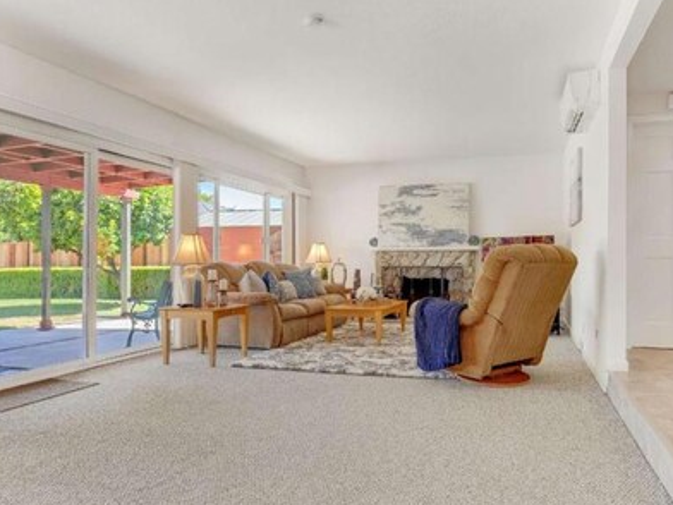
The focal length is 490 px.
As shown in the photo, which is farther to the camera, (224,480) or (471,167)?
(471,167)

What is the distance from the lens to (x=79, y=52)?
156 inches

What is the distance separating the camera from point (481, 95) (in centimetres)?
449

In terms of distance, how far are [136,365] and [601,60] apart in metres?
4.60

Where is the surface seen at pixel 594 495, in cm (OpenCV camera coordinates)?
(99, 93, 171)

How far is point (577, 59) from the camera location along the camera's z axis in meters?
3.57

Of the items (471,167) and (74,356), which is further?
(471,167)

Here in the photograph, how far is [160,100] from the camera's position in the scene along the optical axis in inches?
199

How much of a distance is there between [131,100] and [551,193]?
17.3 feet

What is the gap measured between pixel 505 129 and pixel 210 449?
4.78 m

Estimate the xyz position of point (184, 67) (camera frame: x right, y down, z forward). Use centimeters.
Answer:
(-118, -147, 418)

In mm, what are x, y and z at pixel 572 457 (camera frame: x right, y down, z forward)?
(1083, 940, 2061)

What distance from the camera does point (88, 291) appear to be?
4.61 m

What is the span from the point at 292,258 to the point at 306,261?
318 millimetres

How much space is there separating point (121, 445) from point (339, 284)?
501 cm

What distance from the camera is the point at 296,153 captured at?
719 centimetres

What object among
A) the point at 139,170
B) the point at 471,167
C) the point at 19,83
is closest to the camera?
the point at 19,83

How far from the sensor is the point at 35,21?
3509mm

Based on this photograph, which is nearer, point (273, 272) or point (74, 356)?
point (74, 356)

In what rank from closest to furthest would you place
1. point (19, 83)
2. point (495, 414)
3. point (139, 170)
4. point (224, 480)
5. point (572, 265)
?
point (224, 480)
point (495, 414)
point (572, 265)
point (19, 83)
point (139, 170)

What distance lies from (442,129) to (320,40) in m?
2.59

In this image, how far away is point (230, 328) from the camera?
210 inches

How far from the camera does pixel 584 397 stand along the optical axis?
9.66ft
